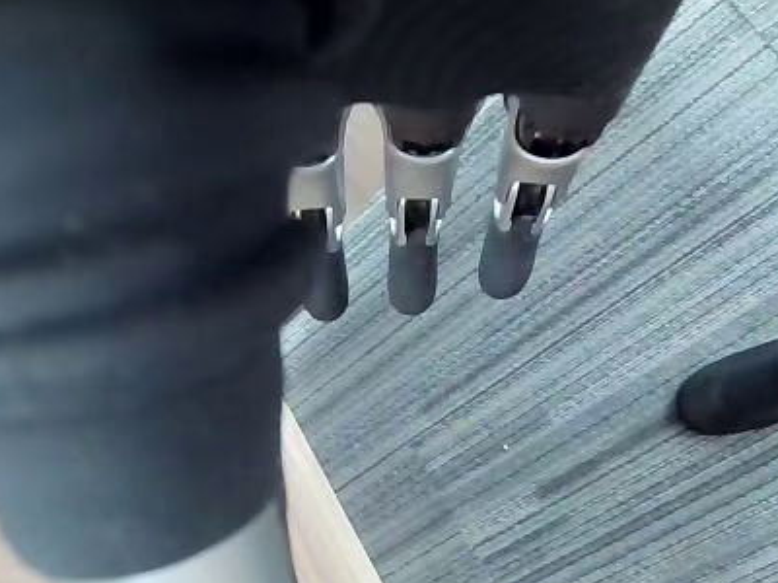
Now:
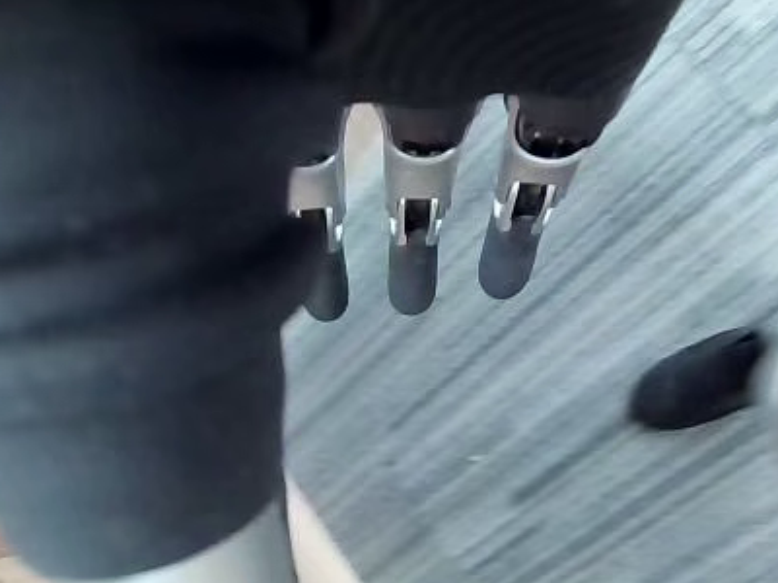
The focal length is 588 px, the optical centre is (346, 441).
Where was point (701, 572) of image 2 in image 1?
[724, 582]
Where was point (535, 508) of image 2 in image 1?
[561, 502]
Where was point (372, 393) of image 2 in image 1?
[405, 368]
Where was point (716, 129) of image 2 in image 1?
out of view
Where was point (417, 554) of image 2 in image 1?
[433, 536]
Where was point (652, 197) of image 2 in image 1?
[721, 194]
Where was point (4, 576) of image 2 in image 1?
hidden
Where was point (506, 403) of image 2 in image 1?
[543, 392]
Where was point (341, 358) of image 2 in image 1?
[376, 329]
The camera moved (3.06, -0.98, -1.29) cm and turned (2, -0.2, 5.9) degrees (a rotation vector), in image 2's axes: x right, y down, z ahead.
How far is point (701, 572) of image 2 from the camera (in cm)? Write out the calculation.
In image 1: (724, 582)
Lens distortion: small
Corrected for the turn = (724, 582) rotated by (-2, 0.2, -5.9) degrees = (744, 564)
Disparity in x = 744 − 701 = 43 px
Pixels from centre = 744 − 346 = 398 px
Depth = (focal length × move right − pixels from centre × move ahead) ÷ disparity = (588 × 3.06 − 398 × (-1.29)) ÷ 43 = (1799.28 − (-513.42)) ÷ 43 = 2312.7 ÷ 43 = 53.8 cm
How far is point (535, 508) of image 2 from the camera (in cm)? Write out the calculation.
In image 1: (561, 502)
Lens distortion: small
Corrected for the turn = (561, 502) rotated by (-2, 0.2, -5.9) degrees = (570, 500)
Disparity in x = 570 − 535 = 35 px
Pixels from centre = 570 − 346 = 224 px
Depth = (focal length × move right − pixels from centre × move ahead) ÷ disparity = (588 × 3.06 − 224 × (-1.29)) ÷ 35 = (1799.28 − (-288.96)) ÷ 35 = 2088.24 ÷ 35 = 59.7 cm
